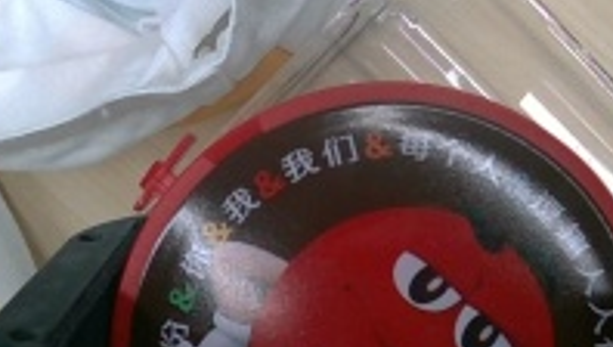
[INFO] the surface at (273, 178) depth (centimeters): 6.7
[INFO] farther of the surface at (357, 29) and the round candy tin seen at (385, 345): surface at (357, 29)
[INFO] the surface at (66, 230)/the surface at (335, 159) farther from lens: surface at (66, 230)
[INFO] depth at the surface at (469, 165) (centimeters): 6.7
